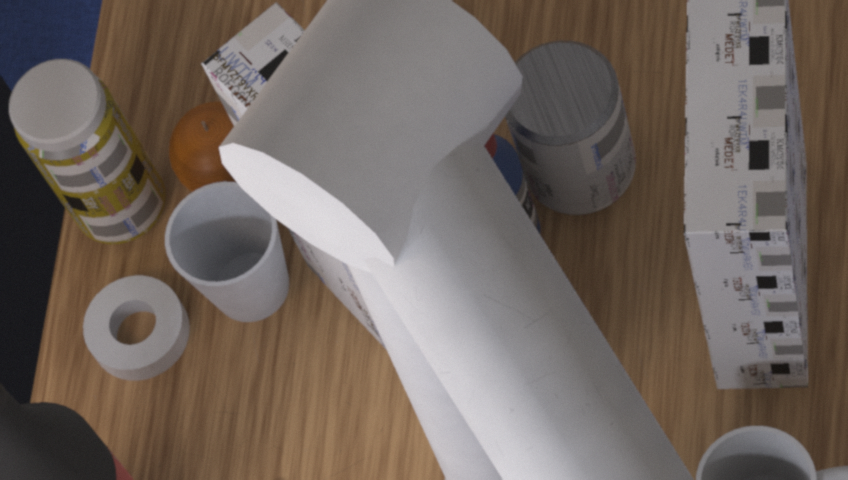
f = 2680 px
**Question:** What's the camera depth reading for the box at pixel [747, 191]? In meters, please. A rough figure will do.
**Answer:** 1.5m

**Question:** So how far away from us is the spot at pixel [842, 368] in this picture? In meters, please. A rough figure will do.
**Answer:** 1.7m

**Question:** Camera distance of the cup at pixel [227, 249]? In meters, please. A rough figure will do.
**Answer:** 1.8m

